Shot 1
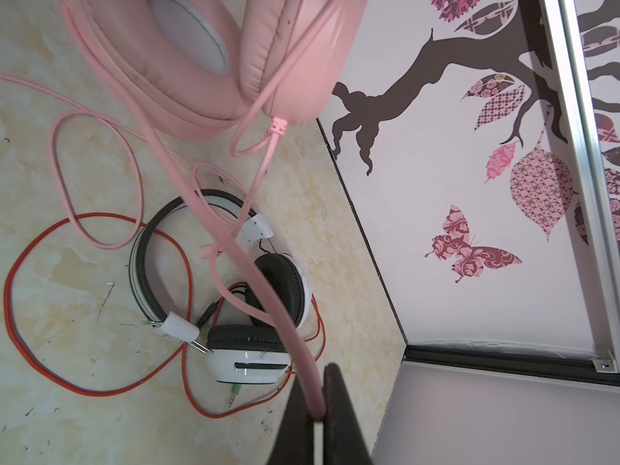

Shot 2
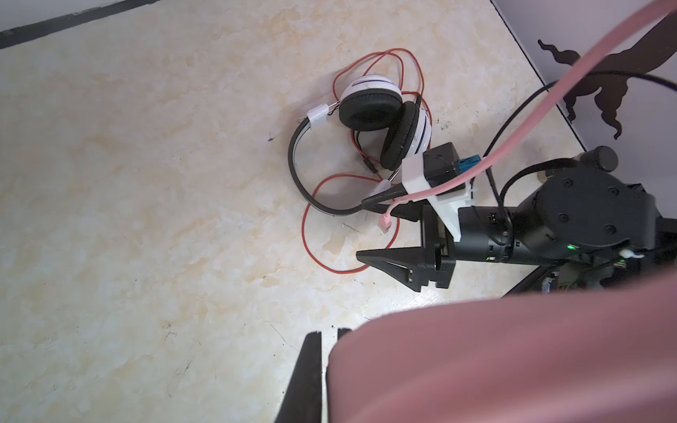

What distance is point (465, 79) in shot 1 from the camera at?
Estimated at 483 millimeters.
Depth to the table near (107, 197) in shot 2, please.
Depth: 368 millimeters.
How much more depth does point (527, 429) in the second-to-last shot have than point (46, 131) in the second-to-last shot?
287 millimeters.
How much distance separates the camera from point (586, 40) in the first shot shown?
About 385 millimeters from the camera.
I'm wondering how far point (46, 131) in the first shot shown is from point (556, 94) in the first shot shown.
That's roughly 672 millimeters.
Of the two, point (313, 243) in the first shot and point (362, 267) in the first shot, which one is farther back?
Point (362, 267) in the first shot.
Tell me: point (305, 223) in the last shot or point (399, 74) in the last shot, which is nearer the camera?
Point (305, 223) in the last shot is closest.
